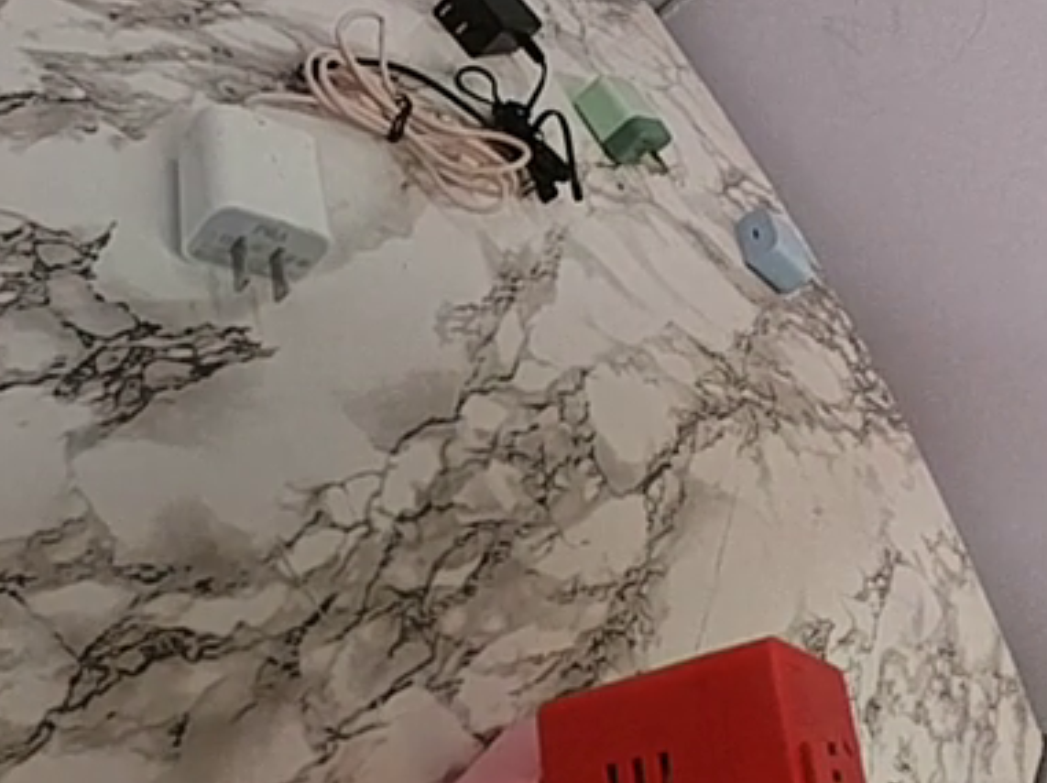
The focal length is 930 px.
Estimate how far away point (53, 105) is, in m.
0.25
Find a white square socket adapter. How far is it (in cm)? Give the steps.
Pixel: (251, 171)
Endpoints: (179, 201), (322, 201)
Span in the image = 322 − 179 = 143 px
Physical span ≈ 4.2 cm
Distance from the camera = focal length × physical span / span in the image = 930 × 4.2 / 143 = 27.3 cm
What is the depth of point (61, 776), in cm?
17.3
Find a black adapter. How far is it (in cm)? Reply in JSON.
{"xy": [482, 15], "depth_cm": 42.6}
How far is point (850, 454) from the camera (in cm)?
52.2
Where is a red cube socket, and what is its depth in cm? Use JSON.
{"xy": [702, 778], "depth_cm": 17.3}
